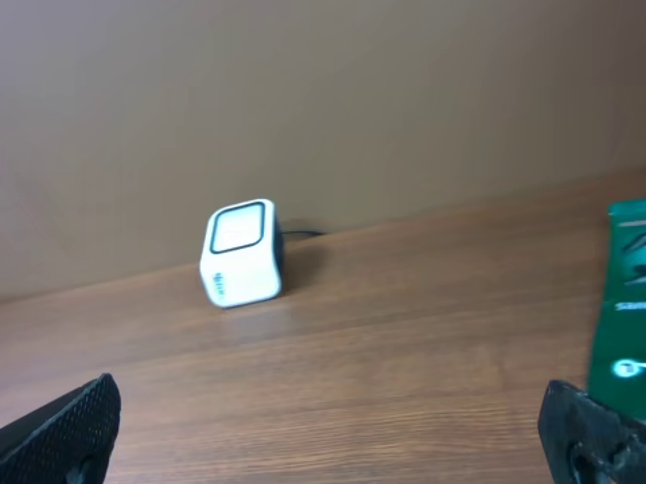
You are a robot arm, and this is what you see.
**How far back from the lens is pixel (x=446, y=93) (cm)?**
approximately 55.0 cm

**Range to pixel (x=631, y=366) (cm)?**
approximately 29.0 cm

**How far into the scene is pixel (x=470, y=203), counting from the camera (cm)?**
approximately 61.0 cm

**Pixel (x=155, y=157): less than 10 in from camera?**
no

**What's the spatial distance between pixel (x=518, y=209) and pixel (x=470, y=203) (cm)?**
approximately 6.9 cm

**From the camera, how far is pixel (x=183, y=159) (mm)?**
approximately 617 mm

